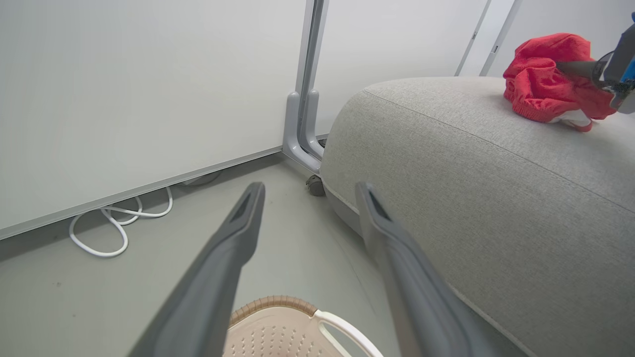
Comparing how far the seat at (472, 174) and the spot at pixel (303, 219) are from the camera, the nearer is the seat at (472, 174).
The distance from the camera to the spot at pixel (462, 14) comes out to 104.2 centimeters.
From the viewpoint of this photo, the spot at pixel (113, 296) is 38.5 centimeters away.
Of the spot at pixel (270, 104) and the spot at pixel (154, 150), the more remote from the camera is the spot at pixel (270, 104).
